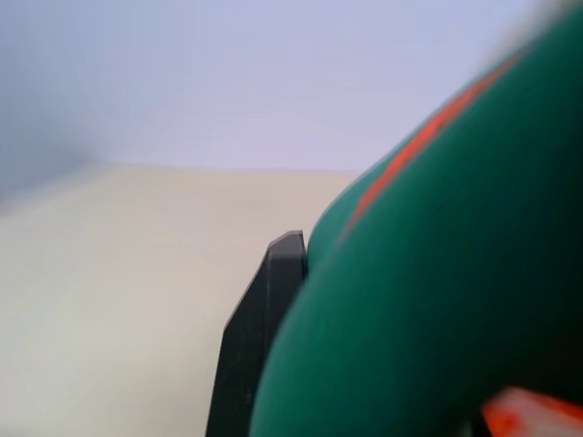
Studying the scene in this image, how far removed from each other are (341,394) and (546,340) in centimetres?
4.4

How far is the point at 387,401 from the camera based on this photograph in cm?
6.5

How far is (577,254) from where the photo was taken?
7.6 cm

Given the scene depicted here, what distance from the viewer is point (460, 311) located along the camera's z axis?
71 mm

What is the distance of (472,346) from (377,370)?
0.019 m

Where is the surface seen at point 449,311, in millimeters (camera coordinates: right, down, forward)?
(29, 17, 71)

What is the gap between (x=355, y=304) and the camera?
0.072m

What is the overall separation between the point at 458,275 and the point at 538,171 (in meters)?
0.028

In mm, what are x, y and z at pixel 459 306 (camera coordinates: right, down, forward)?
(31, 16, 71)

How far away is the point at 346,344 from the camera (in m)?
0.067

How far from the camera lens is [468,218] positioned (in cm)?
7.6

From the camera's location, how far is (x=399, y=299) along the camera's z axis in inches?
2.80

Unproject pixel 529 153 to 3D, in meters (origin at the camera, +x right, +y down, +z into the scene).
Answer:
(0.049, -0.013, 0.078)

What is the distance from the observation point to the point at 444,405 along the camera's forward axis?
2.59 inches

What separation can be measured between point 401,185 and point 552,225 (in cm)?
3.1

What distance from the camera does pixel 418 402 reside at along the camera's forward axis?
0.065 meters

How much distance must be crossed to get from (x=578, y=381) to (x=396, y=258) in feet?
0.147
